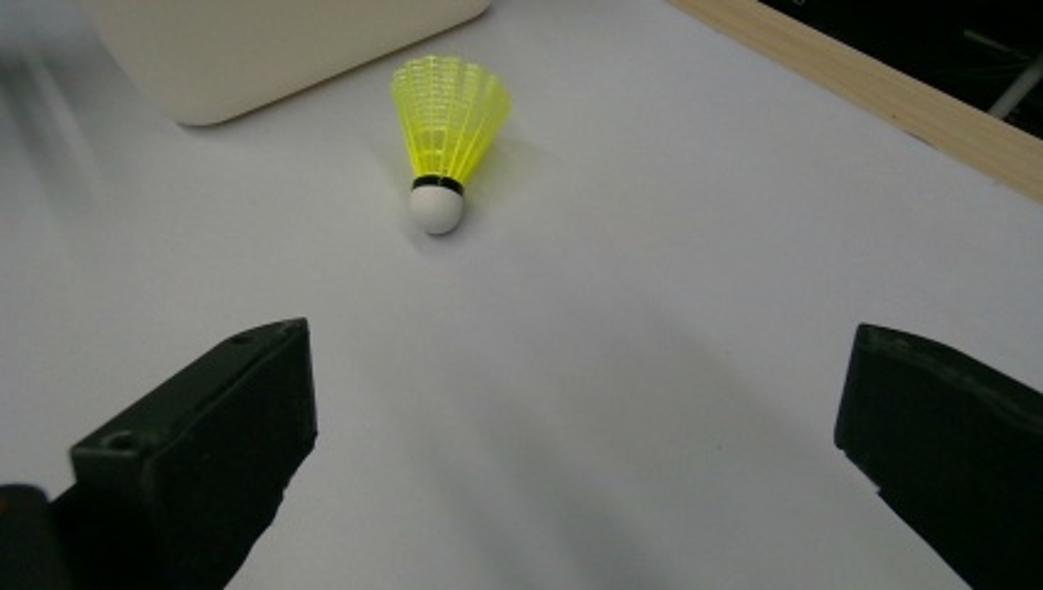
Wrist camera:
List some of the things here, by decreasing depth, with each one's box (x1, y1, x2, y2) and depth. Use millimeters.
1. beige plastic container: [79, 0, 490, 125], 287 mm
2. yellow shuttlecock: [391, 57, 512, 234], 264 mm

